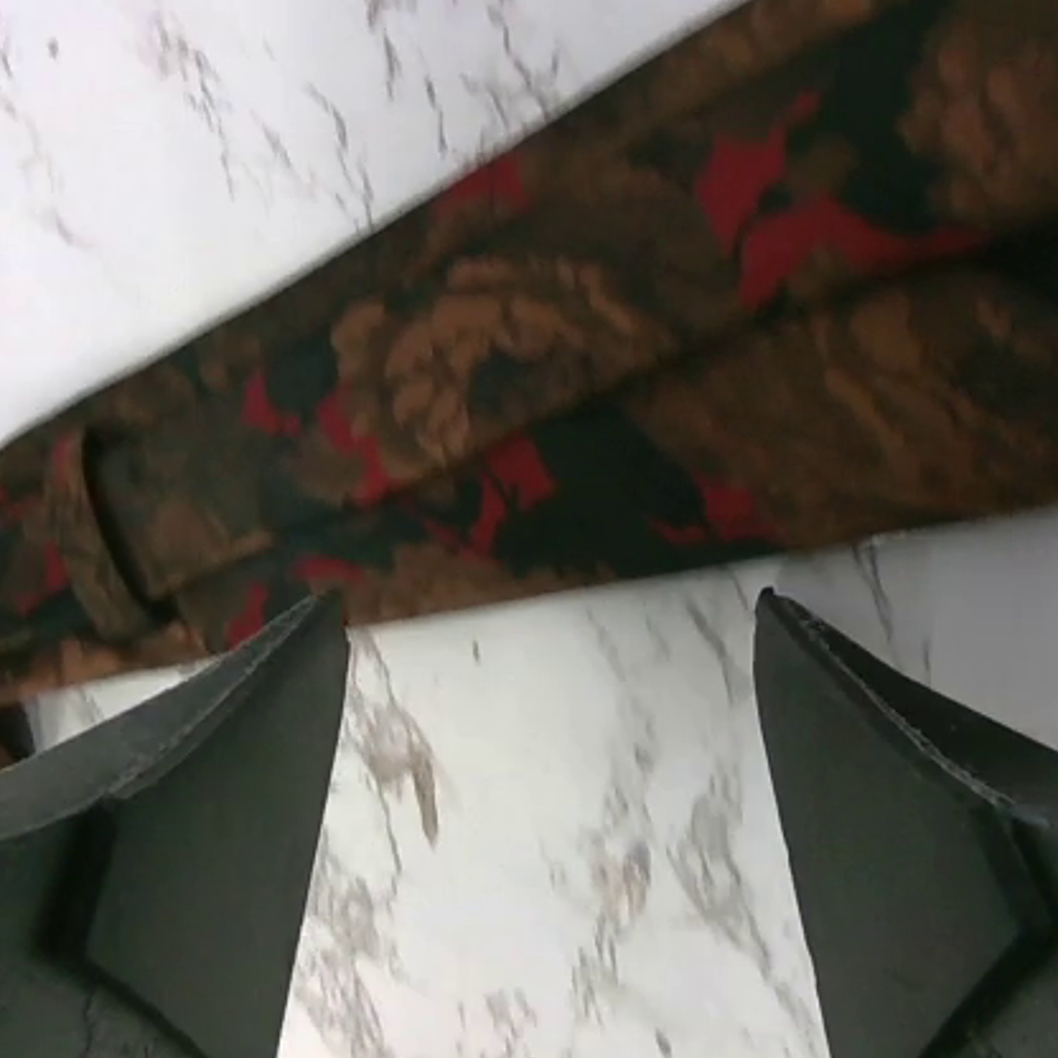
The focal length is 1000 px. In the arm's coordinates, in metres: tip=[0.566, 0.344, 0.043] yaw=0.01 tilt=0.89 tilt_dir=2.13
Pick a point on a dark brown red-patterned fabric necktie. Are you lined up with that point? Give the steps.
Dark brown red-patterned fabric necktie: pixel (698, 331)
Spot straight below the gripper: (606, 593)
Error right in the picture ≈ 0.018 m
Error up in the picture ≈ 0.042 m
Picture right, in the arm's axes = (cos(yaw), sin(yaw)) = (cos(0.01), sin(0.01)) = (1.000, 0.010)
Picture up, in the arm's axes = (-sin(yaw), cos(yaw)) = (-0.010, 1.000)
Move = error right × picture right + error up × picture up = 0.018 × (1.000, 0.010) + 0.042 × (-0.010, 1.000) = (0.018, 0.042) m
New position = tip + move = (0.566, 0.344) + (0.018, 0.042) = (0.584, 0.386) m
Length of the move = √(0.018² + 0.042²) = 0.046 m
Lined up (within 0.02 m)? 0.046 ≥ 0.02, so no
